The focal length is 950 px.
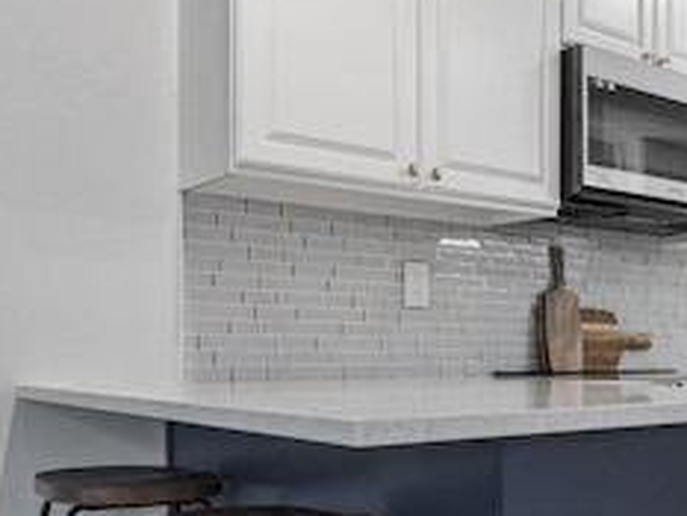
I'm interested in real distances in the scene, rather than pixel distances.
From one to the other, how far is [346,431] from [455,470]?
1.25 feet

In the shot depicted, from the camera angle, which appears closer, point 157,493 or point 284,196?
point 157,493

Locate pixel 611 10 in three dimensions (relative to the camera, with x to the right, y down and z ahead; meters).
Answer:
(0.81, -0.75, 2.83)

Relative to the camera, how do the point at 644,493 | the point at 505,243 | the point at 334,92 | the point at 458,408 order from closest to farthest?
the point at 458,408, the point at 644,493, the point at 334,92, the point at 505,243

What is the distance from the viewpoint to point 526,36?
105 inches

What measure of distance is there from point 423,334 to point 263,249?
1.73 feet

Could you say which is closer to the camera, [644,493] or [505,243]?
[644,493]

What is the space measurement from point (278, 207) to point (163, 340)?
46cm

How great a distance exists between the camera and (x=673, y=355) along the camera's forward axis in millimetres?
3352

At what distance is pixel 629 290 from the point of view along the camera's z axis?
3264mm

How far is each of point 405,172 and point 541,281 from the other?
0.84 m

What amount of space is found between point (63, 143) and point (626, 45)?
1591 millimetres

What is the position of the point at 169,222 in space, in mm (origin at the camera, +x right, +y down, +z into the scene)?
(-398, -77, 2498)

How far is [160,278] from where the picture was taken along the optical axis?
2469mm

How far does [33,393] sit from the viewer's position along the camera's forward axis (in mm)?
2202

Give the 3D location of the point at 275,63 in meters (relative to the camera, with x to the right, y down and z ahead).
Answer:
(-0.13, -0.43, 2.29)

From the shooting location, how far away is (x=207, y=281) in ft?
8.33

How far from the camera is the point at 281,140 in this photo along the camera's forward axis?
227 centimetres

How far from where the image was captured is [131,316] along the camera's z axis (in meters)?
2.42

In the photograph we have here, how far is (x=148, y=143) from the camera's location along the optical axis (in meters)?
2.49

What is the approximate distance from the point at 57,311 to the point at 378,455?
1082mm

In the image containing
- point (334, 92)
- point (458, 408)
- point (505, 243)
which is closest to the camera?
point (458, 408)

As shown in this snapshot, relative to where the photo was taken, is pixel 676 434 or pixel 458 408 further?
pixel 676 434
